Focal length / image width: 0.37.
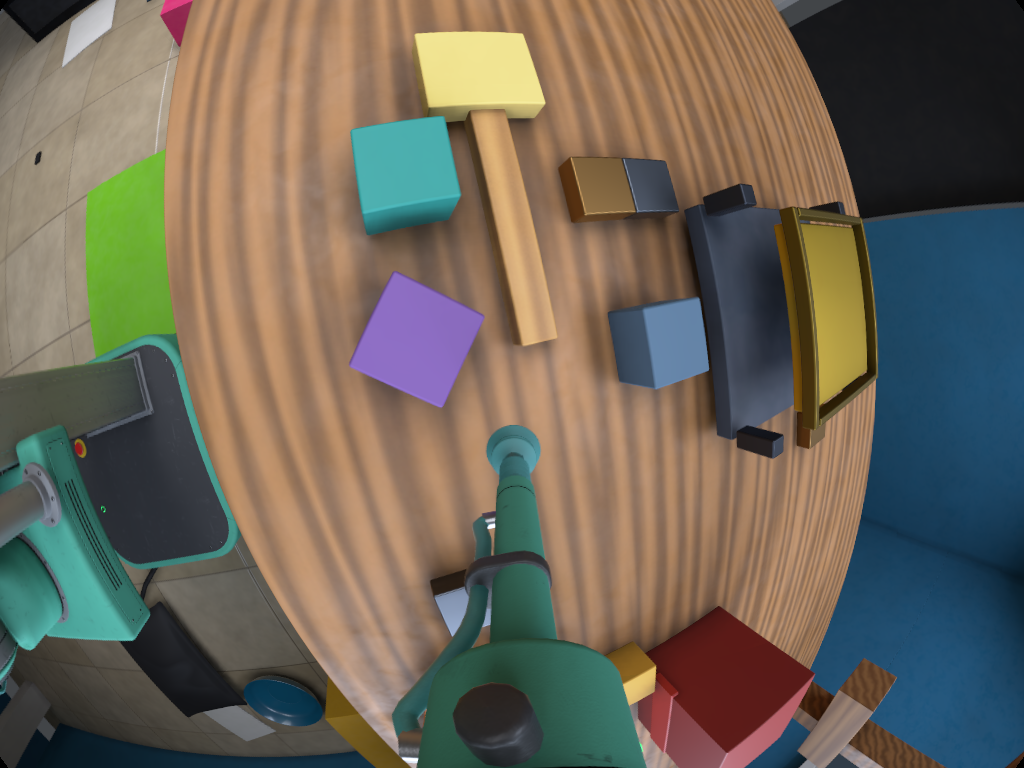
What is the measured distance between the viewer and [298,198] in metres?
0.218

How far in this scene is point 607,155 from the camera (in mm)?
286

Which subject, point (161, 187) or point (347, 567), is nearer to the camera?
point (347, 567)

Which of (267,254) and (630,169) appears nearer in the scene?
(267,254)

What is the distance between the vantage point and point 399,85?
227 millimetres

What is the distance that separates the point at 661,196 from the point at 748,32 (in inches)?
19.15

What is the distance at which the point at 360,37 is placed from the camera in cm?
20.8

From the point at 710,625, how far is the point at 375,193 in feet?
1.877

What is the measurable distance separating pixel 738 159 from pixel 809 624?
3.142 feet

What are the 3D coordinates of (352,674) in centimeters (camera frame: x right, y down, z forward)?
(-15.0, 27.4, 26.5)

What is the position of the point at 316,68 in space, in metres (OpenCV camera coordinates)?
(-0.156, -0.252, 0.203)

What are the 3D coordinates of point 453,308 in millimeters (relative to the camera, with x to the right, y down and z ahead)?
(-33, -43, 213)

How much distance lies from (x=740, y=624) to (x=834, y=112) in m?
2.776

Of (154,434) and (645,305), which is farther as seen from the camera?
(154,434)

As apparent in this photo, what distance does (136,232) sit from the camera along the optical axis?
67.9 centimetres

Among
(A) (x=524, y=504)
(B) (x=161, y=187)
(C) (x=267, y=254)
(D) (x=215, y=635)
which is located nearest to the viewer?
(A) (x=524, y=504)

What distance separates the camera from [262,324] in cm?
22.2

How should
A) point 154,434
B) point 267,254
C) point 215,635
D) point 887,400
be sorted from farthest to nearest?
point 887,400 > point 215,635 > point 154,434 > point 267,254

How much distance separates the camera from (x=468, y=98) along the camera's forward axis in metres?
0.217

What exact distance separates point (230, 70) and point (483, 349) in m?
0.332

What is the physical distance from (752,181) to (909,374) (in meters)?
2.133

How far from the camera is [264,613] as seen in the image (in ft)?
3.041

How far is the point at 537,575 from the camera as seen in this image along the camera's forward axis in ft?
0.340
